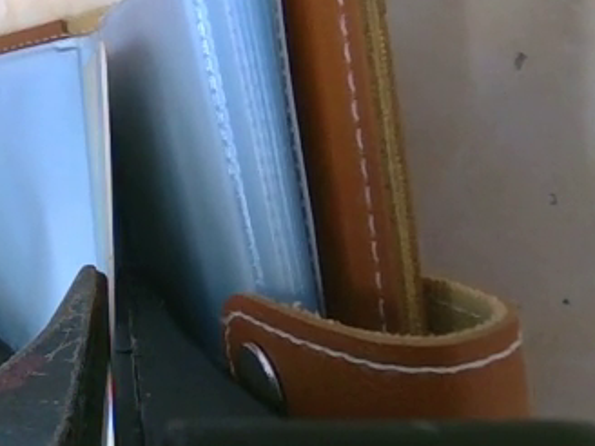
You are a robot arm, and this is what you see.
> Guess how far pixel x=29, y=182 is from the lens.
16.1cm.
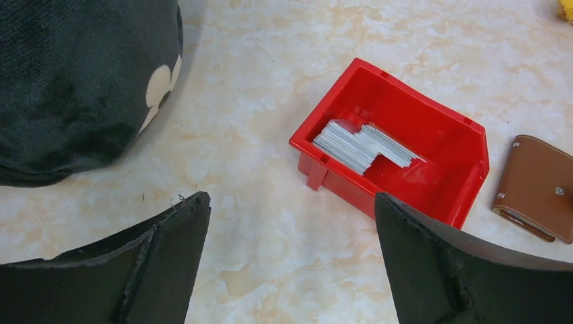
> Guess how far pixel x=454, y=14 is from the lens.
43.4cm.
